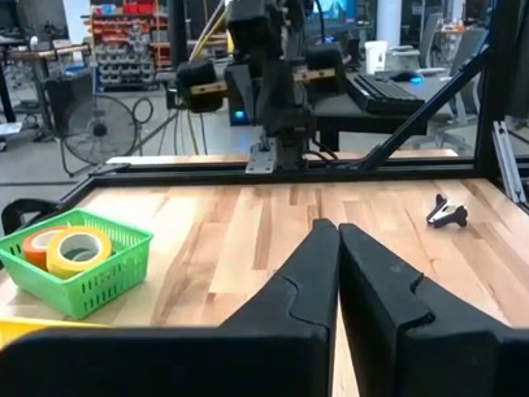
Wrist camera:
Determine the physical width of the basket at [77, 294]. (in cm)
15.2 cm.
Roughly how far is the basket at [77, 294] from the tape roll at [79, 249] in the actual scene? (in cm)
6.7 cm.
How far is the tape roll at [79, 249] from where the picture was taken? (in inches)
18.0 in.
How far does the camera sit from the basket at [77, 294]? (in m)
0.403 m.
